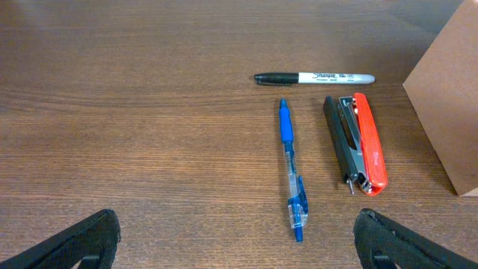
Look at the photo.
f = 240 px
left or right of the jaws: the blue pen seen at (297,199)
right
In the direction the gripper is pointing, how far off is the blue pen? Use metres.
0.086 m
